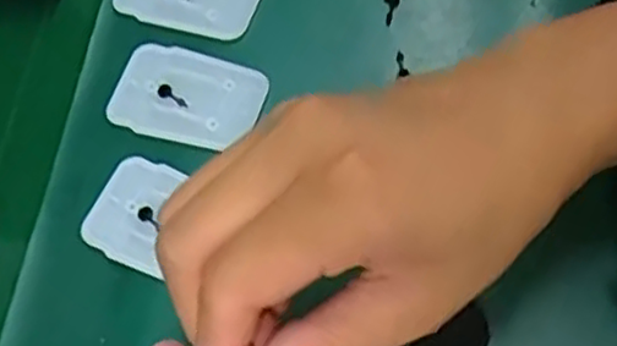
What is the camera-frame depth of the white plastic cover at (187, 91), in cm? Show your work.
Opposite edges: (119, 79), (256, 119)
Actual span parallel to the image plane ~ 6.6 cm
Span in pixels = sqrt((256 - 119)**2 + (119 - 79)**2) = 143 px
Focal length ~ 810 px
Depth = focal length * actual span / span in pixels = 810 * 6.6 / 143 = 37.4 cm
